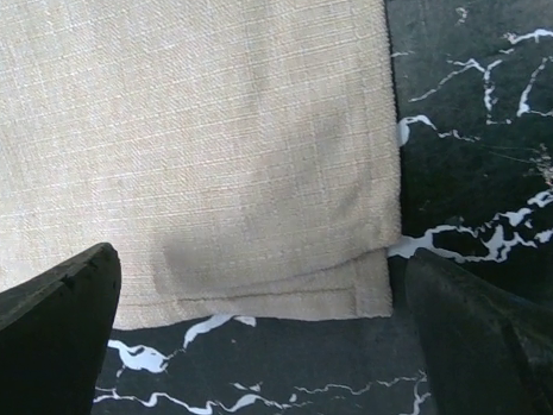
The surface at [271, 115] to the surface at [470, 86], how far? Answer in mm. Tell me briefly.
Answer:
Somewhere around 56 millimeters.
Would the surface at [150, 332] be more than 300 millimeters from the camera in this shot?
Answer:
No.
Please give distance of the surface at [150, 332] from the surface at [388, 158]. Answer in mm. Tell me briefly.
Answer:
Roughly 110 millimeters.
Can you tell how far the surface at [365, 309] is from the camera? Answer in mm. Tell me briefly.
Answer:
It's about 158 millimeters away.
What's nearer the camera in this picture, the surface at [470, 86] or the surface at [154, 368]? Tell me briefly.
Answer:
The surface at [470, 86], by the look of it.
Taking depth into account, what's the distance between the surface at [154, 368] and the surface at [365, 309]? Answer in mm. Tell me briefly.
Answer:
It comes to 89 millimeters.
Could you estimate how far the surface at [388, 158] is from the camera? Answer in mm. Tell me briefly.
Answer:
It's roughly 144 millimeters from the lens.
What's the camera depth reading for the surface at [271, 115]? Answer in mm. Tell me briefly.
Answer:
About 153 millimeters.
